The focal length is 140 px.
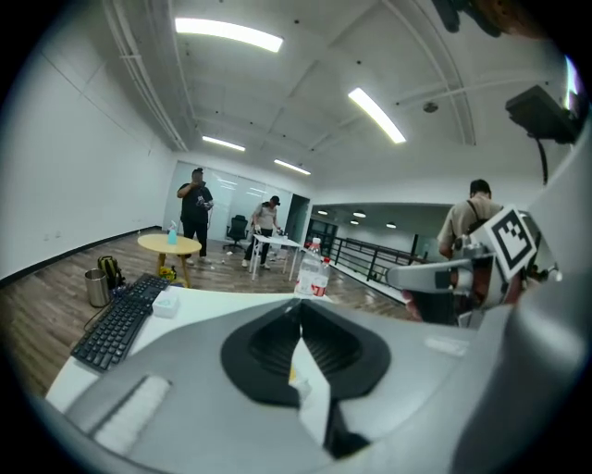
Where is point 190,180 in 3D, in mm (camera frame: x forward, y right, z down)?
(3755, -3449, -1638)

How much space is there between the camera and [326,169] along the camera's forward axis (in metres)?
5.210

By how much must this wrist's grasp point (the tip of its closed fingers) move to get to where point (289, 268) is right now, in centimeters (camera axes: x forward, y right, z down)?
(323.4, -15.4, 85.3)

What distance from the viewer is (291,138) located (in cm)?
390.3

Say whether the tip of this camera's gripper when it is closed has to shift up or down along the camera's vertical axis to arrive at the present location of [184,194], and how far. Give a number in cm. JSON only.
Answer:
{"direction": "up", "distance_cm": 61.5}

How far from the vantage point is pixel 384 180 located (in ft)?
10.062

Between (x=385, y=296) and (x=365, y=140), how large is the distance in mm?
3773

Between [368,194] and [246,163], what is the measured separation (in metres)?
4.145

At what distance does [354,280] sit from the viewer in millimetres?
3271

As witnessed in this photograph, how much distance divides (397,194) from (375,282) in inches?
86.10

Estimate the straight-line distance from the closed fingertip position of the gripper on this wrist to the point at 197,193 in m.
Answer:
2.580

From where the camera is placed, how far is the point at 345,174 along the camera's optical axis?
4.292 metres

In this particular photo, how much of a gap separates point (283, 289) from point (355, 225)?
4.226 m

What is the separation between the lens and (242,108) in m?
2.750

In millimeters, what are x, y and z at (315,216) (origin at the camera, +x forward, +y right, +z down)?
(5190, 753, -569)

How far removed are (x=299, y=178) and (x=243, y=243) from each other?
11.026 feet

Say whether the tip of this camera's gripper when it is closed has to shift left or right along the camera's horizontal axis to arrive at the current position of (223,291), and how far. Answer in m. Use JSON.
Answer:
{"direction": "left", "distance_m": 0.992}

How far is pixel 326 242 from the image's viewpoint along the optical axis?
5235mm

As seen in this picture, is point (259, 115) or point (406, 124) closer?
point (406, 124)

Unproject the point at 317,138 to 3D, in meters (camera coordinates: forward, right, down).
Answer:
(3.625, 0.640, -2.728)

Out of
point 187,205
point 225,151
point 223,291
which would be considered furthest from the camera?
point 225,151

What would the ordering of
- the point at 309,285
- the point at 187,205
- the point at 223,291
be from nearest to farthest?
the point at 309,285 → the point at 223,291 → the point at 187,205

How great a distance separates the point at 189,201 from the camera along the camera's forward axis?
1.933 meters

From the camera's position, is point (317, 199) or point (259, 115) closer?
point (259, 115)

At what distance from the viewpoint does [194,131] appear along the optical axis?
3269 mm

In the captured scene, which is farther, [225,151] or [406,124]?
[225,151]

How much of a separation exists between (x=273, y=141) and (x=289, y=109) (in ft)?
4.318
